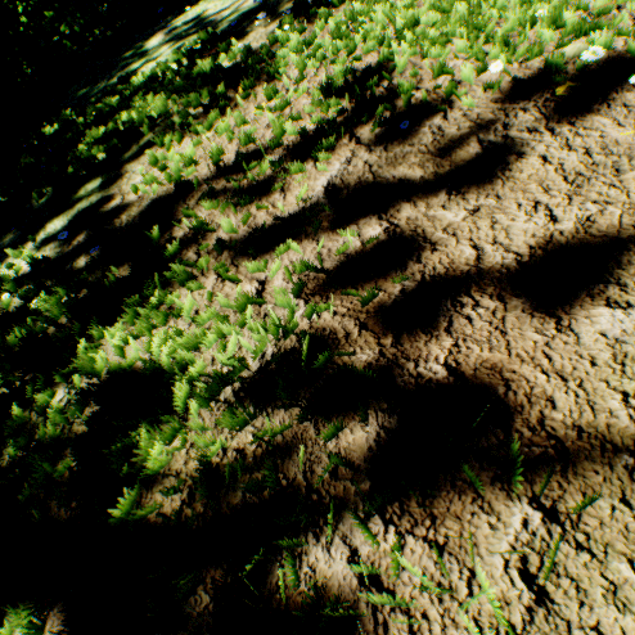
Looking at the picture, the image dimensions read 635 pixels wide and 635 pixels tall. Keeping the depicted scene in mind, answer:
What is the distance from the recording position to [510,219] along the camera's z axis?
1.70 m

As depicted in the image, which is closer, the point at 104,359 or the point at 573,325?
the point at 573,325

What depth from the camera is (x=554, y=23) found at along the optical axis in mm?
2180

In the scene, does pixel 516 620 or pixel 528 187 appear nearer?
pixel 516 620

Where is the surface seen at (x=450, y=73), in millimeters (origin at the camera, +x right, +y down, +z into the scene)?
(744, -1372, 2328)

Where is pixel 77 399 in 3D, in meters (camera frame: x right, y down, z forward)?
(-1.09, 0.37, 1.84)

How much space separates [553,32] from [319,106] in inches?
51.3

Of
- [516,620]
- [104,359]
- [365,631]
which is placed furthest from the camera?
[104,359]

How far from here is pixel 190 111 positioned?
340 centimetres

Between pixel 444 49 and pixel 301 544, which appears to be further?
pixel 444 49

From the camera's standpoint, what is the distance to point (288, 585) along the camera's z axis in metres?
1.20

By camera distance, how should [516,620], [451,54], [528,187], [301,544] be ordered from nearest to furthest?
[516,620] → [301,544] → [528,187] → [451,54]

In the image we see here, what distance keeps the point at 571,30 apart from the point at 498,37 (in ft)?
1.11

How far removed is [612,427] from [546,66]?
1.78m

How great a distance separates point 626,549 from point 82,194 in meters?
3.79

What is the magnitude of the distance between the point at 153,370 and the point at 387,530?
3.79 ft

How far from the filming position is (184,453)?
157cm

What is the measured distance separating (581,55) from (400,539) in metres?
2.28

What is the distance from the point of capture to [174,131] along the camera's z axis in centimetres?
323

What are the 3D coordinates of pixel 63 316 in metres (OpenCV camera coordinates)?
(-1.48, -0.01, 2.35)

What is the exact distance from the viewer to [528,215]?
5.49 feet

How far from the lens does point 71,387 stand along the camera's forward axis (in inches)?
75.6

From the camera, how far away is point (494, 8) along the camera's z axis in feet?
8.16
